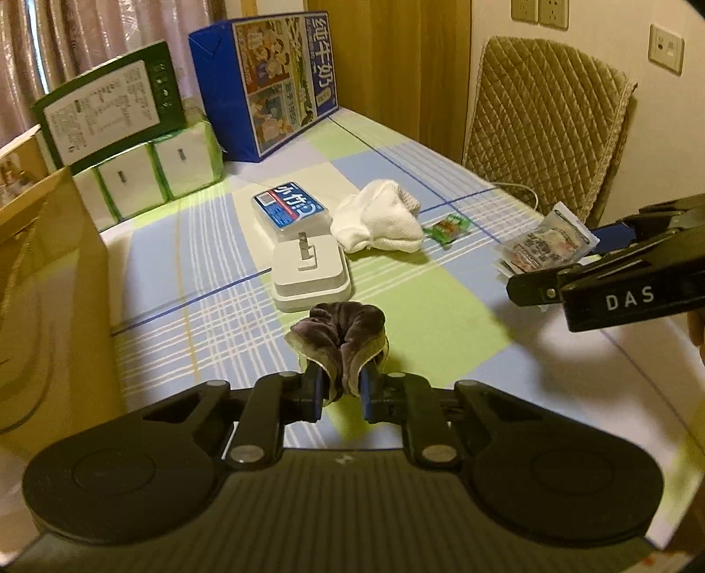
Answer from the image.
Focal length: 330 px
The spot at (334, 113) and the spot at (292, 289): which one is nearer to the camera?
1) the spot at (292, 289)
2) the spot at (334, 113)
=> 1)
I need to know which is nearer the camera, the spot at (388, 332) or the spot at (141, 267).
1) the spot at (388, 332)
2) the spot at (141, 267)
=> 1)
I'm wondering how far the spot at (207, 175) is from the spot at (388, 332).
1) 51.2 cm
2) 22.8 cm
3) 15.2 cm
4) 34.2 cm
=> 4)
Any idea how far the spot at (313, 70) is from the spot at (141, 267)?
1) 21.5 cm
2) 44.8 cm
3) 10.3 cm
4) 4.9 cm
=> 2)
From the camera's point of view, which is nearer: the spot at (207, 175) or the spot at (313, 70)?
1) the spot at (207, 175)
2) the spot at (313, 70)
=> 1)
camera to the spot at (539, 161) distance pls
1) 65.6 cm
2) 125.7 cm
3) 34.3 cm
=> 1)
